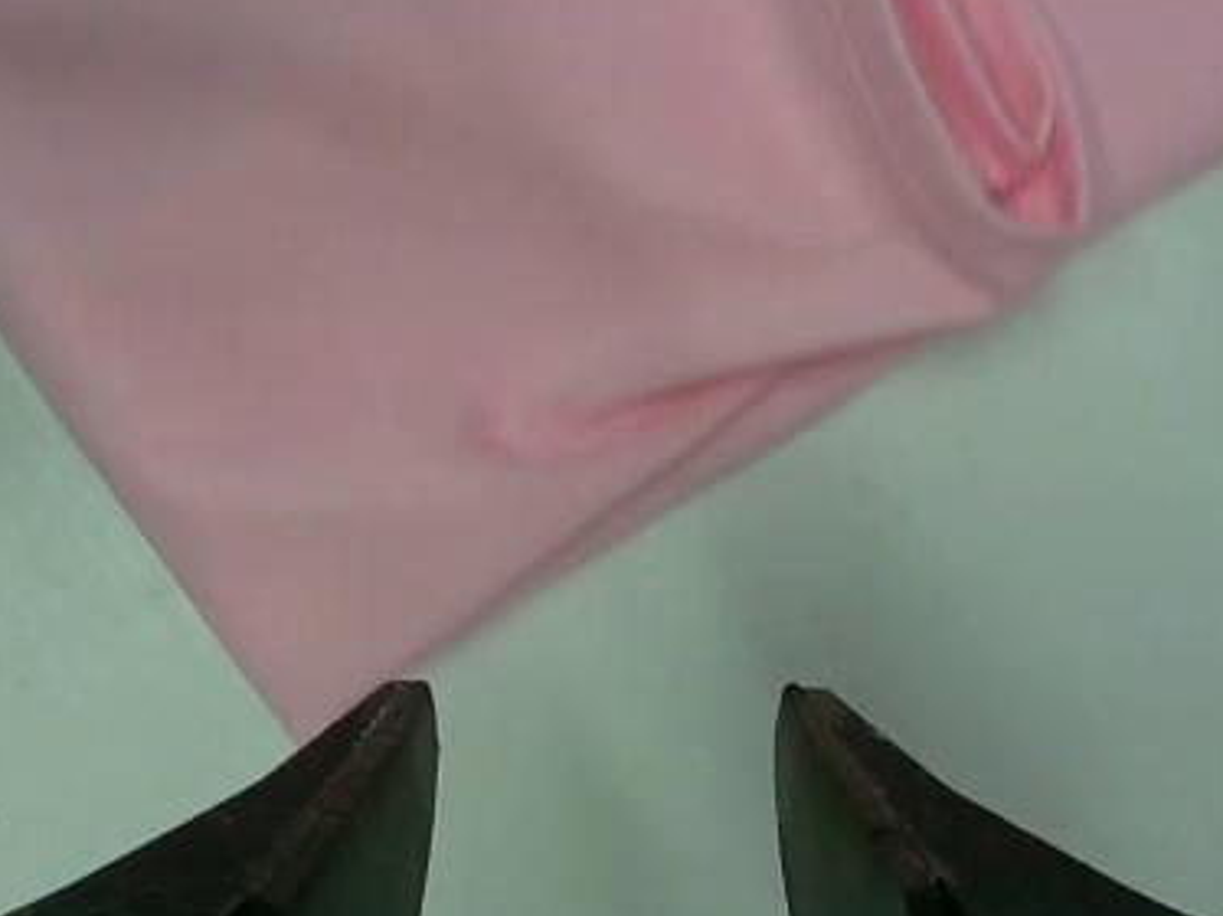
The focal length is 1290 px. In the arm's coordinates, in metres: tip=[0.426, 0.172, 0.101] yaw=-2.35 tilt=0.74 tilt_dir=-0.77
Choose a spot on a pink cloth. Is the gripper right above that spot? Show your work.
Pink cloth: at (433, 145)
Where the gripper would land: (613, 584)
Offset right in the picture ≈ -0.032 m
Offset up in the picture ≈ 0.081 m
Picture right, in the arm's axes = (cos(yaw), sin(yaw)) = (cos(-2.35), sin(-2.35)) = (-0.703, -0.711)
Picture up, in the arm's axes = (-sin(yaw), cos(yaw)) = (0.711, -0.703)
Move = offset right × picture right + offset up × picture up = -0.032 × (-0.703, -0.711) + 0.081 × (0.711, -0.703) = (0.080, -0.034) m
Goal = tip + move = (0.426, 0.172) + (0.080, -0.034) = (0.506, 0.138) m
Distance to move = √(0.080² + (-0.034)²) = 0.087 m
Lined up (within 0.02 m)? 0.087 ≥ 0.02, so no
